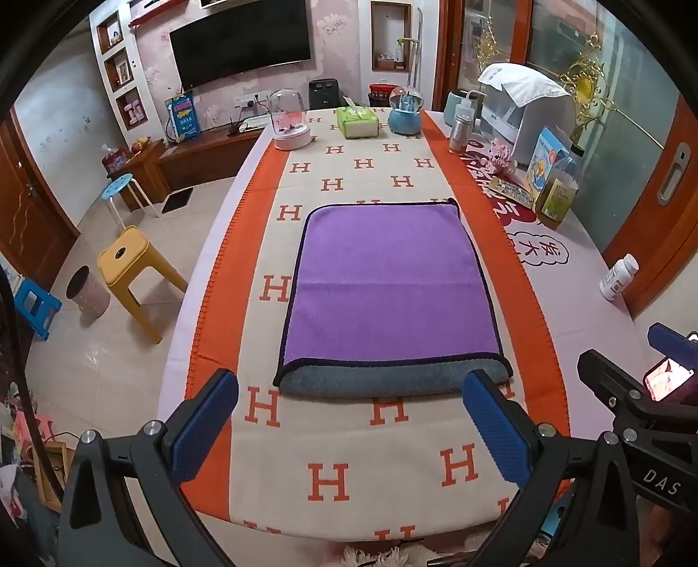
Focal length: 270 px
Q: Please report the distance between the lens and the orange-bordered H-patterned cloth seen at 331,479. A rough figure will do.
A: Looks like 0.24 metres.
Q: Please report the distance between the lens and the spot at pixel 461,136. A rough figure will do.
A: Looks like 0.56 metres.
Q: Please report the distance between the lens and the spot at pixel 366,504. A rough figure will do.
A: Looks like 0.23 metres.
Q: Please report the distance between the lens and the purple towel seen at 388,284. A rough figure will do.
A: Looks like 0.38 metres.
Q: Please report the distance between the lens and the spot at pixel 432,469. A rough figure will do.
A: Looks like 0.24 metres.
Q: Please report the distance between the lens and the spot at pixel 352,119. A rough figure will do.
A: Looks like 0.61 metres.
